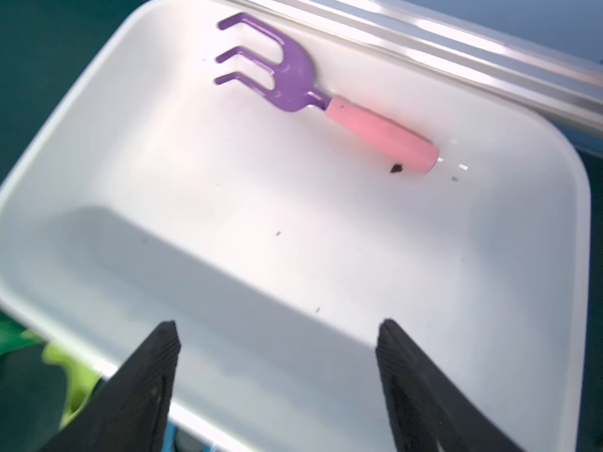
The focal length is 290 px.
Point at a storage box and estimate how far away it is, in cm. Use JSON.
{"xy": [237, 209], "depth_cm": 26.0}
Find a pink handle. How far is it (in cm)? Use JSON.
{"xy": [383, 137], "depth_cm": 24.9}
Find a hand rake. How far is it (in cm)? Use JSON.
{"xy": [296, 79], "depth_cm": 25.5}
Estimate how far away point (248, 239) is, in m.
0.252
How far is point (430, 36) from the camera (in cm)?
23.6
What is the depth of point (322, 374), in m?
0.221
